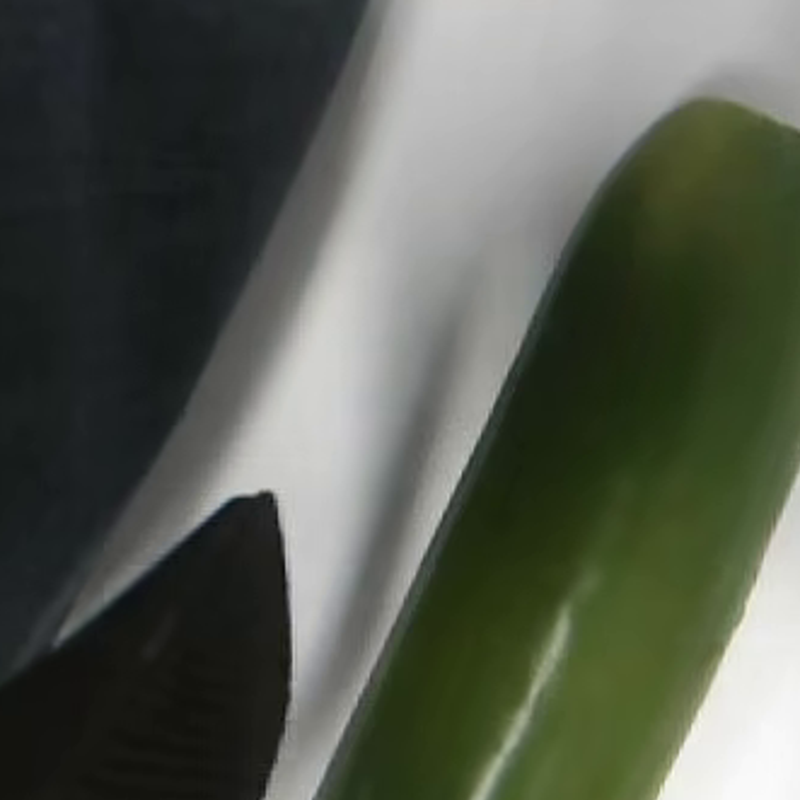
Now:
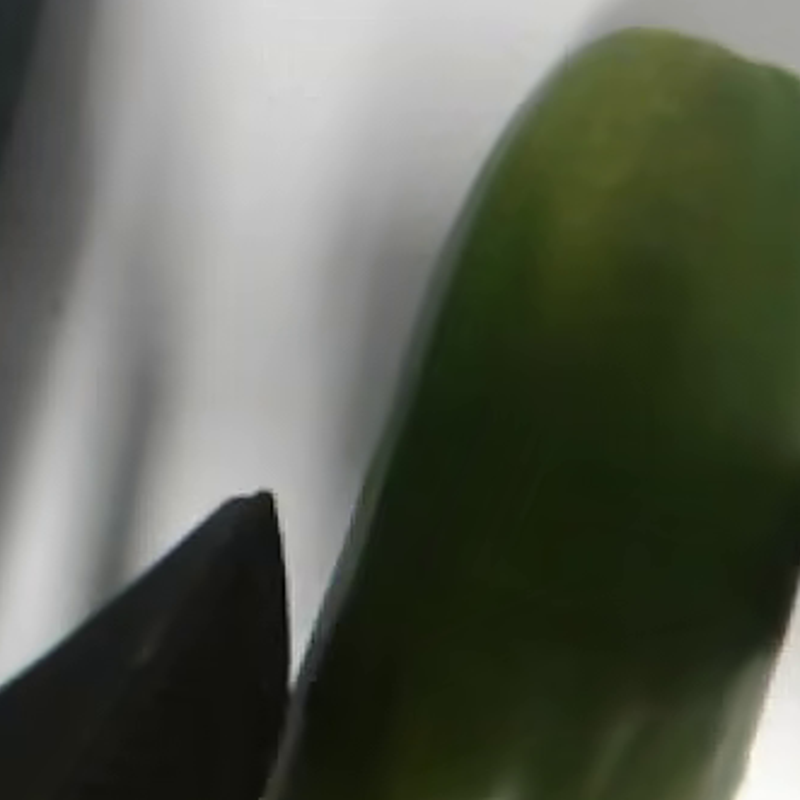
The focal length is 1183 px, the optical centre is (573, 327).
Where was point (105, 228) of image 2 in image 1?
[354, 209]
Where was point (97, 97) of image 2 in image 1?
[364, 118]
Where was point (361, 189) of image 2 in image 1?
[541, 204]
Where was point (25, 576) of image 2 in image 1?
[253, 451]
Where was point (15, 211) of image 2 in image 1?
[291, 189]
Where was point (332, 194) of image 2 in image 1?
[520, 205]
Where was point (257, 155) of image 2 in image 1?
[471, 172]
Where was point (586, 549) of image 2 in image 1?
[696, 439]
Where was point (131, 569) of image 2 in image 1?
[333, 454]
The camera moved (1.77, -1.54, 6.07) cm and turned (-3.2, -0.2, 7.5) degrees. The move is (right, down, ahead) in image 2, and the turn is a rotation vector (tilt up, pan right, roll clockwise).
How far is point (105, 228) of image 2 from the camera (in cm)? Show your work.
Match in image 1: (354, 209)
Lens distortion: small
Without the rotation = (354, 209) rotated by (3.2, 0.2, -7.5) degrees = (339, 172)
Disparity in x = 339 − 105 = 234 px
Pixels from centre = 339 − 573 = -234 px
Depth = (focal length × move right − pixels from centre × move ahead) ÷ disparity = (1183 × 1.77 − (-234) × 6.07) ÷ 234 = (2093.91 − (-1420.38)) ÷ 234 = 3514.29 ÷ 234 = 15.0 cm
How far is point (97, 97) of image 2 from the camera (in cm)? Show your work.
Match in image 1: (364, 118)
Lens distortion: small
Without the rotation = (364, 118) rotated by (3.2, 0.2, -7.5) degrees = (336, 79)
Disparity in x = 336 − 97 = 239 px
Pixels from centre = 336 − 573 = -237 px
Depth = (focal length × move right − pixels from centre × move ahead) ÷ disparity = (1183 × 1.77 − (-237) × 6.07) ÷ 239 = (2093.91 − (-1438.59)) ÷ 239 = 3532.5 ÷ 239 = 14.8 cm
